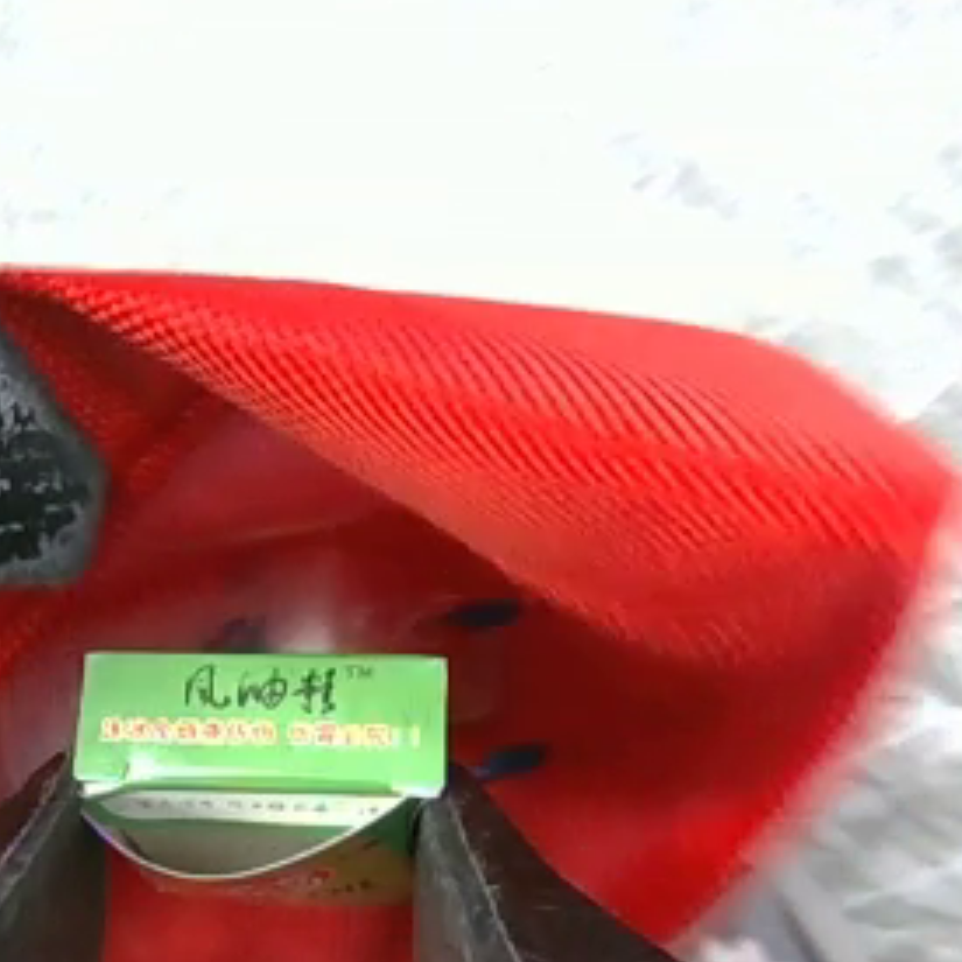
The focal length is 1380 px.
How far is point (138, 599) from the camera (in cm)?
15.4
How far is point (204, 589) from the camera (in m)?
0.155
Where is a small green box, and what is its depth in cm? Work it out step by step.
Position in the image: (274, 774)
Edge pixels: (74, 776), (442, 780)
Size in pixels = sqrt((442 - 74)^2 + (780 - 776)^2) = 368 px
Actual size ≈ 3.4 cm
Distance from the camera = focal length * actual size / size in pixels = 1380 * 3.4 / 368 = 12.8 cm
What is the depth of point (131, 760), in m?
0.128
